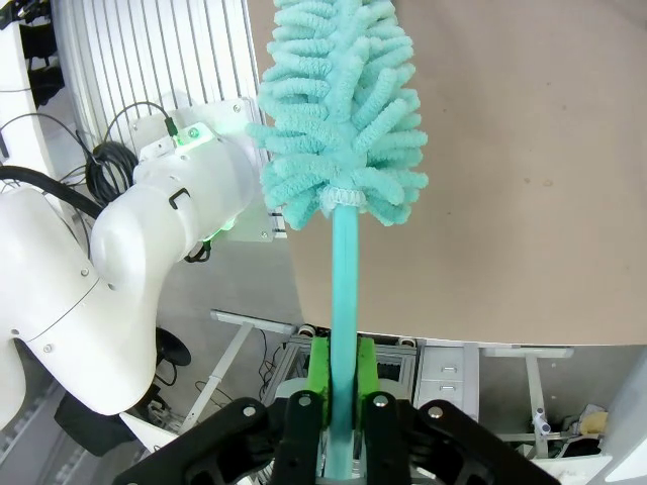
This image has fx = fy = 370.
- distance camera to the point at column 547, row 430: 42.5 inches
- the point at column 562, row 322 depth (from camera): 15.1 inches
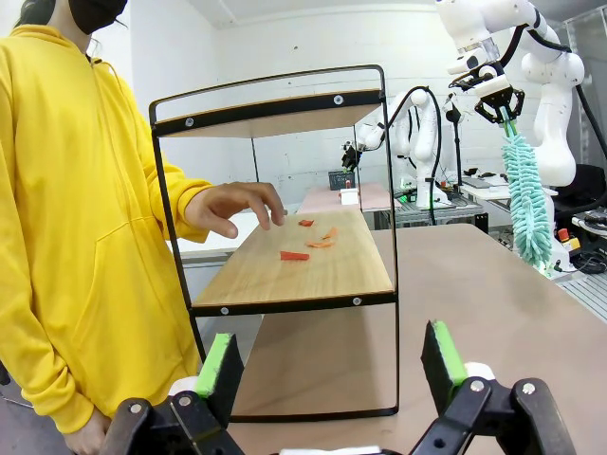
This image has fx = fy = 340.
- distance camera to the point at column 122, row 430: 3.1 inches
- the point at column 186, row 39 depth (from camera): 96.9 inches
